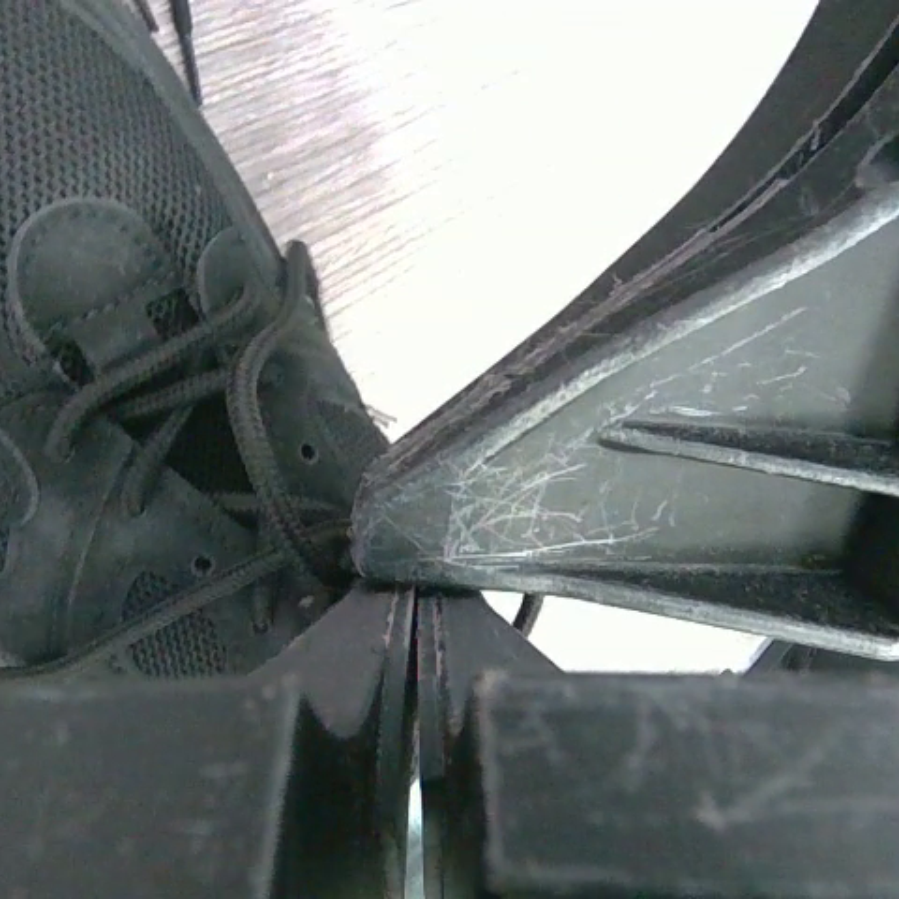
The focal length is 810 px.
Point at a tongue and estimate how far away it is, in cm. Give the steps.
Pixel: (98, 298)
Endpoints: (50, 207), (134, 355)
Size in pixels = √((134 − 50)² + (355 − 207)²) = 170 px
Physical size ≈ 2.7 cm
Distance = focal length × physical size / size in pixels = 810 × 2.7 / 170 = 12.9 cm
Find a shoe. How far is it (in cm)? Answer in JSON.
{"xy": [44, 394], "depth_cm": 13.4}
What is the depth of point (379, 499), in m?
0.10
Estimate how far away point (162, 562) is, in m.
0.14
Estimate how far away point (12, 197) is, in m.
0.12
